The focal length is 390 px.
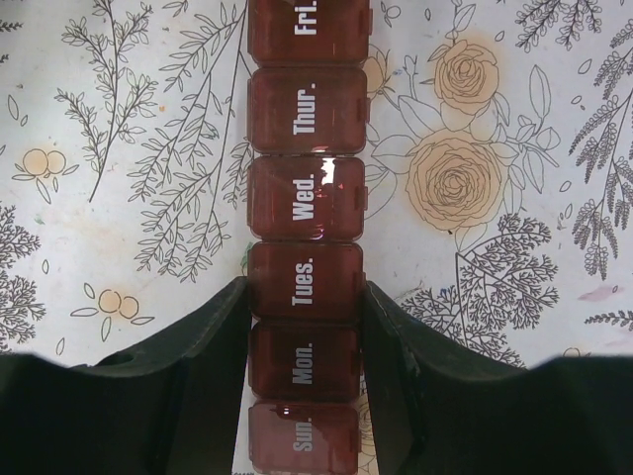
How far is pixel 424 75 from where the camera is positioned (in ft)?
0.495

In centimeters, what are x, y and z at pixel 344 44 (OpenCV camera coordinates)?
(1.2, -6.4, 12.5)

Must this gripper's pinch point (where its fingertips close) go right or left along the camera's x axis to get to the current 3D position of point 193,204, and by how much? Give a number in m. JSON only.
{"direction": "left", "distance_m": 0.044}

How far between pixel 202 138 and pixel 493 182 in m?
0.117

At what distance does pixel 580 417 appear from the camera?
0.107 feet

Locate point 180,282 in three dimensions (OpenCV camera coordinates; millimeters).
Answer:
(-51, 17, 155)

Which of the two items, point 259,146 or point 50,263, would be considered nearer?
point 259,146

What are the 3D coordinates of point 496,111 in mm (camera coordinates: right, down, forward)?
(74, -52, 153)

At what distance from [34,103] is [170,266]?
8.1 centimetres

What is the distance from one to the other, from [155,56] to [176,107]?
0.067ft

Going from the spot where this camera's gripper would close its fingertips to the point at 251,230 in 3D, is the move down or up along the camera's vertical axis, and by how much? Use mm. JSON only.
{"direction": "up", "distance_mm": 22}

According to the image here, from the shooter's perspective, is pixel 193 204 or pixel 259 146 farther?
pixel 193 204

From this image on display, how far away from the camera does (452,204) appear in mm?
156

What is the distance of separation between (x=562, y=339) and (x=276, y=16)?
169mm

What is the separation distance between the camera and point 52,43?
145 mm

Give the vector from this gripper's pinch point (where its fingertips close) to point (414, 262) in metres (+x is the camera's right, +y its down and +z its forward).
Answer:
(0.044, -0.009, 0.008)

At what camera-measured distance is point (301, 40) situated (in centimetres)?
12.5

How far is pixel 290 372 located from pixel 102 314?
8.1 cm

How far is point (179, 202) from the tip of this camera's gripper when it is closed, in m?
0.060

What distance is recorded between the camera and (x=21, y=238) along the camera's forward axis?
151 mm

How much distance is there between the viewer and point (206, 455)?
84mm

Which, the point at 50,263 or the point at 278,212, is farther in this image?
the point at 50,263

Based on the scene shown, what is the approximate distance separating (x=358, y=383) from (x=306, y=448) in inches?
1.14

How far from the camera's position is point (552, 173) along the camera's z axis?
0.512ft

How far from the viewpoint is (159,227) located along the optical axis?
15.3 centimetres
